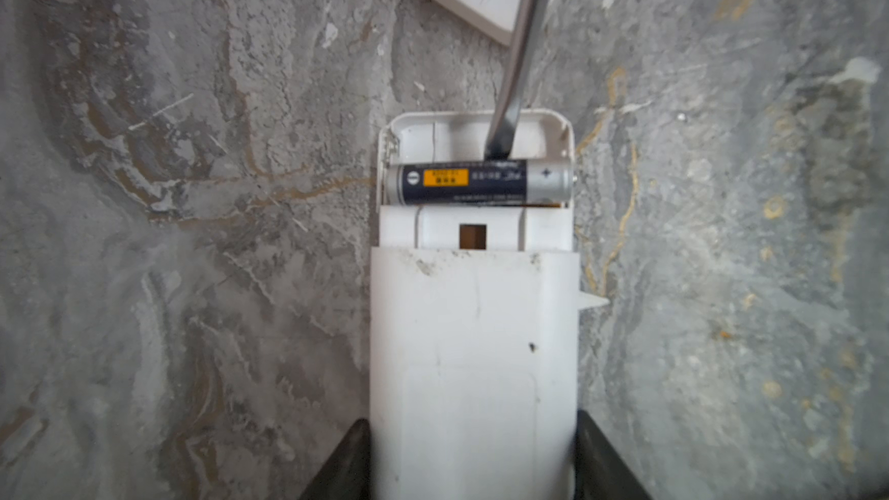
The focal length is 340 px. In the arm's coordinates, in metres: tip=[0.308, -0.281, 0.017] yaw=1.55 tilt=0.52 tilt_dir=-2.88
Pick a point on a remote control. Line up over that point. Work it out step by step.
Remote control: at (474, 346)
Spot straight below the gripper: (465, 437)
Gap right in the picture ≈ 0.004 m
Gap up in the picture ≈ 0.027 m
Picture right, in the arm's axes = (cos(yaw), sin(yaw)) = (cos(1.55), sin(1.55)) = (0.021, 1.000)
Picture up, in the arm's axes = (-sin(yaw), cos(yaw)) = (-1.000, 0.021)
Move = gap right * picture right + gap up * picture up = 0.004 * (0.021, 1.000) + 0.027 * (-1.000, 0.021) = (-0.027, 0.005) m
Target = tip + move = (0.308, -0.281) + (-0.027, 0.005) = (0.281, -0.276) m
Distance to move = sqrt((-0.027)^2 + 0.005^2) = 0.027 m
Lined up already (within 0.02 m)? 0.027 >= 0.02, so no
